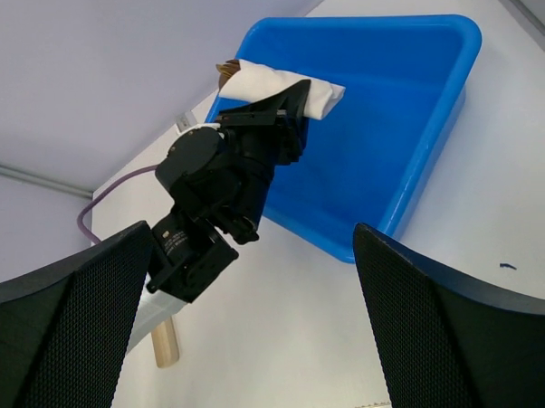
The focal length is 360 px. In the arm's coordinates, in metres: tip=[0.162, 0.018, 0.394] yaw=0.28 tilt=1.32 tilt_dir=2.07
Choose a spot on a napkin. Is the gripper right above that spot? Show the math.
Napkin: pixel (273, 86)
Spot straight below the gripper: (458, 293)
Error right in the picture ≈ -0.131 m
Error up in the picture ≈ 0.253 m
Picture right, in the arm's axes = (cos(yaw), sin(yaw)) = (cos(0.28), sin(0.28)) = (0.961, 0.276)
Picture up, in the arm's axes = (-sin(yaw), cos(yaw)) = (-0.276, 0.961)
Move = error right × picture right + error up × picture up = -0.131 × (0.961, 0.276) + 0.253 × (-0.276, 0.961) = (-0.196, 0.207) m
New position = tip + move = (0.162, 0.018) + (-0.196, 0.207) = (-0.034, 0.225) m
Distance to move = √((-0.196)² + 0.207²) = 0.285 m
Lined up (within 0.02 m)? 0.285 ≥ 0.02, so no
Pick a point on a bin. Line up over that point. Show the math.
Bin: pixel (418, 155)
Spot straight below the gripper: (458, 293)
Error right in the picture ≈ 0.012 m (measured in the arm's xy plane; from this camera angle, the point appears left of the landing spot)
Error up in the picture ≈ 0.134 m
Picture right, in the arm's axes = (cos(yaw), sin(yaw)) = (cos(0.28), sin(0.28)) = (0.961, 0.276)
Picture up, in the arm's axes = (-sin(yaw), cos(yaw)) = (-0.276, 0.961)
Move = error right × picture right + error up × picture up = 0.012 × (0.961, 0.276) + 0.134 × (-0.276, 0.961) = (-0.025, 0.132) m
New position = tip + move = (0.162, 0.018) + (-0.025, 0.132) = (0.137, 0.150) m
Distance to move = √((-0.025)² + 0.132²) = 0.134 m
Lined up before moving (within 0.02 m)? 0.134 ≥ 0.02, so no
